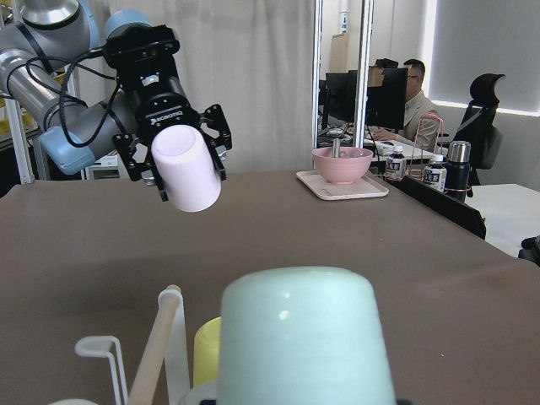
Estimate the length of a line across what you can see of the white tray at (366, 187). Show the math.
Actual size ≈ 25.7 cm
Edges: (304, 183), (387, 193)
Size in the image = √((387 − 304)² + (193 − 183)²) = 84 px
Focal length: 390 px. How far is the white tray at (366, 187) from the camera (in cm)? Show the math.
Depth = focal length × actual size / size in the image = 390 × 25.7 / 84 = 119.3 cm
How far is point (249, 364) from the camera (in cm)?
11.4
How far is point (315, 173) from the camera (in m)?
1.387
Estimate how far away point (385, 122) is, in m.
2.184
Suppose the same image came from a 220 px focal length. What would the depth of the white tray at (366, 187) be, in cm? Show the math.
Depth = focal length × actual size / size in the image = 220 × 25.7 / 84 = 67.3 cm
